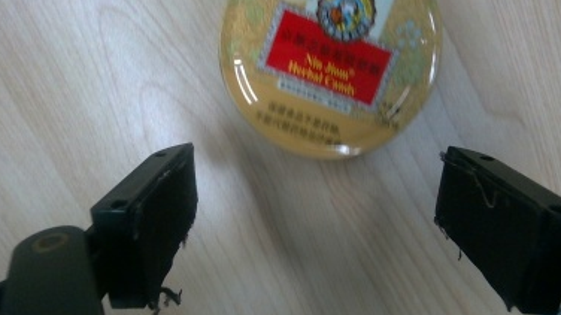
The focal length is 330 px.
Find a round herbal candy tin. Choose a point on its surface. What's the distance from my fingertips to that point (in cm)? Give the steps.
Where the fingertips would meet: pixel (310, 167), depth ~ 11.2 cm
Round herbal candy tin: pixel (330, 51), depth ~ 10.1 cm
Ahead = object depth - fingertip depth = 10.1 - 11.2 = -1.1 cm
Right of the fingertips ~ 0.5 cm
Down from the fingertips ~ -3.7 cm
Straight-line distance = sqrt(ahead**2 + right**2 + down**2) = sqrt((-1.1)**2 + 0.5**2 + (-3.7)**2) = 3.9 cm
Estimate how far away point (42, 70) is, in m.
0.12
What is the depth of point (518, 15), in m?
0.13
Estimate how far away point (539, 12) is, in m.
0.13
